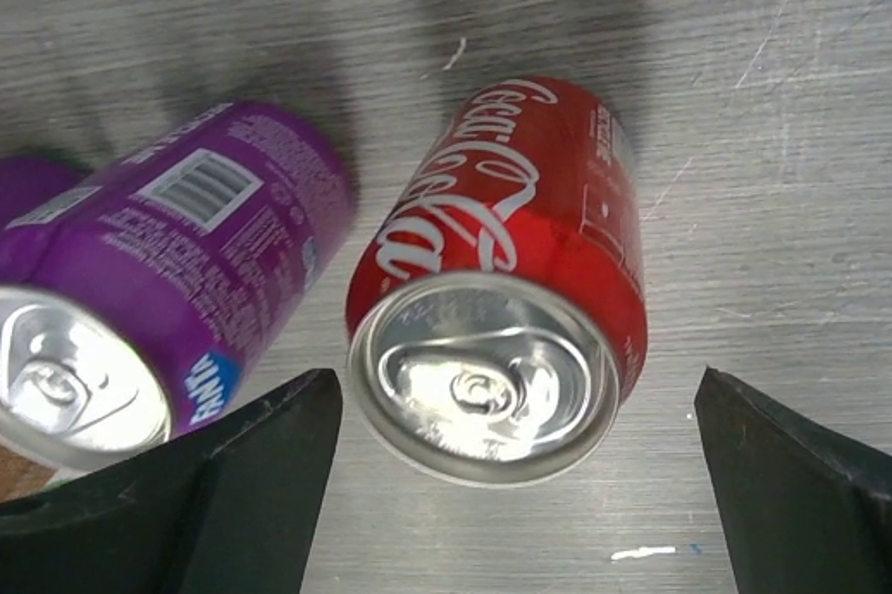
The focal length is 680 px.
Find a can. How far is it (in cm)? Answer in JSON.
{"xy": [495, 310], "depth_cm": 12.4}
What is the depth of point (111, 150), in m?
0.245
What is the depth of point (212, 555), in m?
0.090
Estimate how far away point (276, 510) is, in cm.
11.2
